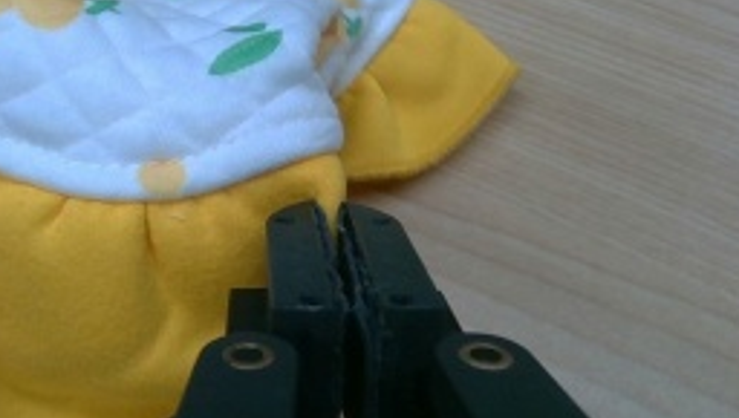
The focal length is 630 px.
- How far is the surface at (x=203, y=185) away from the surface at (x=604, y=85), in cm? No need to be exact.
- about 12 cm
- Would you say the surface at (x=495, y=240) or the surface at (x=116, y=232) is farther from the camera?
- the surface at (x=495, y=240)
- How distant is the surface at (x=477, y=76) from the surface at (x=116, y=232), in cm? No need to be exact.
- about 10 cm
- What's the distance from my viewpoint to the surface at (x=581, y=237), in cm? No need to be exact.
- about 15 cm
- How far away from the viewer does the surface at (x=203, y=185) sit, in cm? No need to be exact.
- about 9 cm
- Depth-wise, which is further back, the surface at (x=128, y=151) or the surface at (x=477, y=76)?
- the surface at (x=477, y=76)
- At what distance from the camera does the surface at (x=604, y=85) appear, in cm? No need to be exact.
- about 17 cm
- Quick check: how far is the surface at (x=128, y=151) from the surface at (x=581, y=237), in cm? No need to be exact.
- about 10 cm
